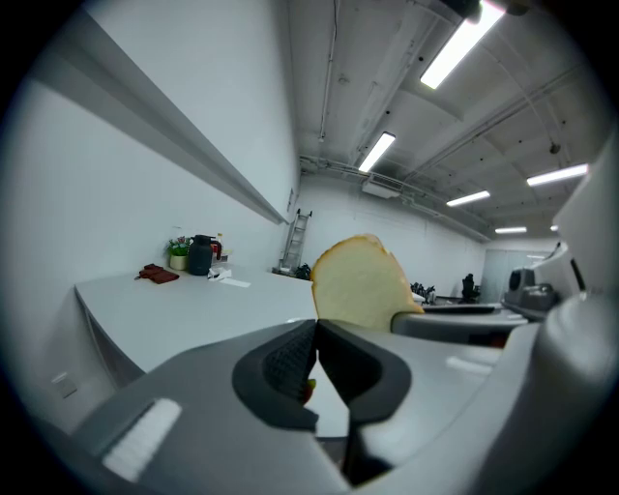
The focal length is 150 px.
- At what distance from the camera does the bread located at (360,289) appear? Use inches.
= 5.3
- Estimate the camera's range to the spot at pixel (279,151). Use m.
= 1.642
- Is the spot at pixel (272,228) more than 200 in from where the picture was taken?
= Nope.
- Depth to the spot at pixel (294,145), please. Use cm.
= 228.7
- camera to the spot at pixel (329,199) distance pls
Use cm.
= 372.9
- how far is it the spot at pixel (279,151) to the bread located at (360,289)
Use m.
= 2.027
